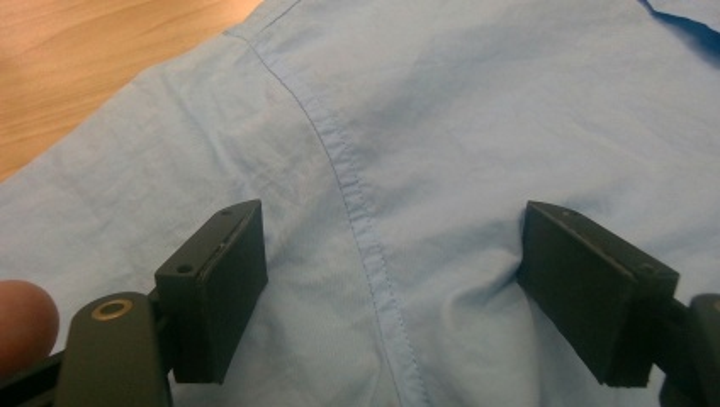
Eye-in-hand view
Seen from the camera, pixel (642, 360) lies at a depth of 66 millimeters.
Between pixel (104, 34) and pixel (607, 167), the distance is 193 millimeters.
Pixel (112, 82) sits 139 millimeters from the camera.
The difference in camera distance, pixel (607, 167) minus pixel (664, 316), is 39 millimeters.
Pixel (104, 34) sits 153 millimeters from the camera.
